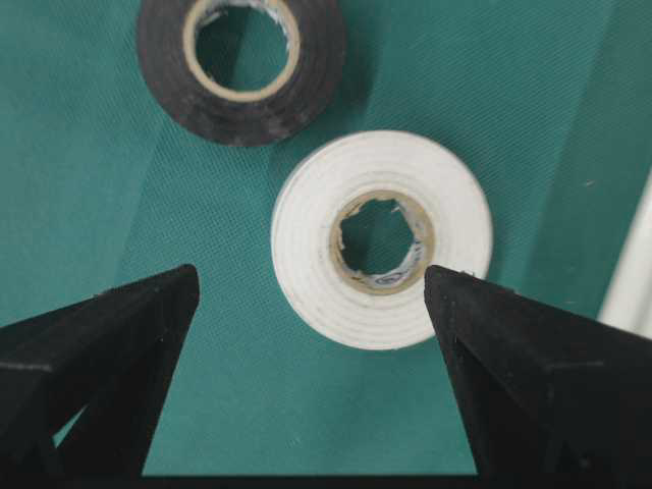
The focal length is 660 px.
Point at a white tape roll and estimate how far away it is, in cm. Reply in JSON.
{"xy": [361, 311], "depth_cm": 22.4}
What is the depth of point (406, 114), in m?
0.233
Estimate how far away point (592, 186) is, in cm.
24.4
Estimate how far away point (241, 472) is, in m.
0.251
